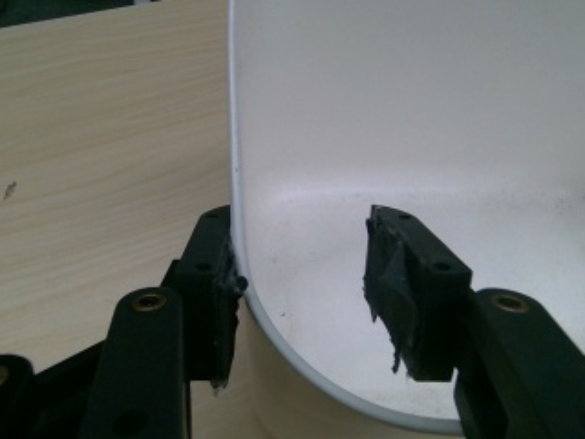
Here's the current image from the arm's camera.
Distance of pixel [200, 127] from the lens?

32 centimetres

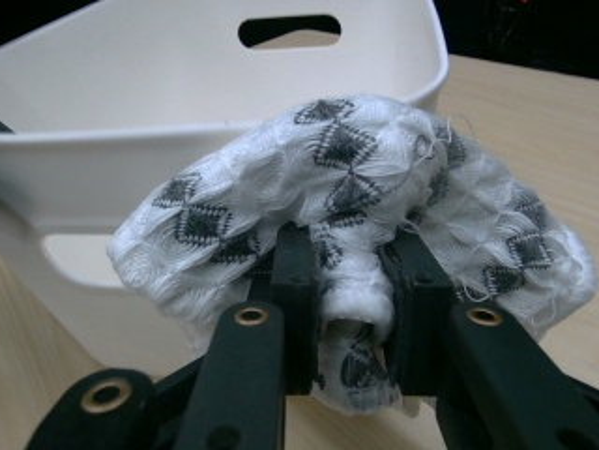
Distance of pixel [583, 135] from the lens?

35 centimetres

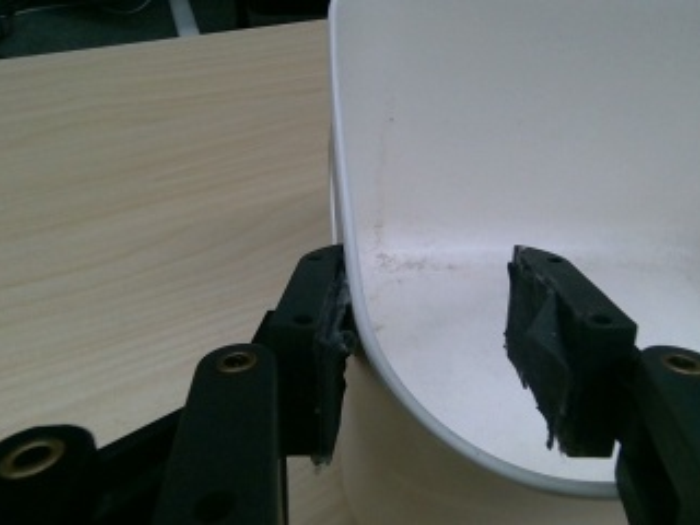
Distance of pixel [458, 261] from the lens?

26 centimetres

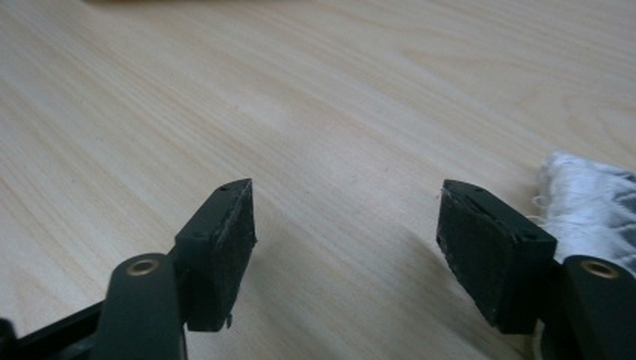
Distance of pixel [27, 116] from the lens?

15 centimetres

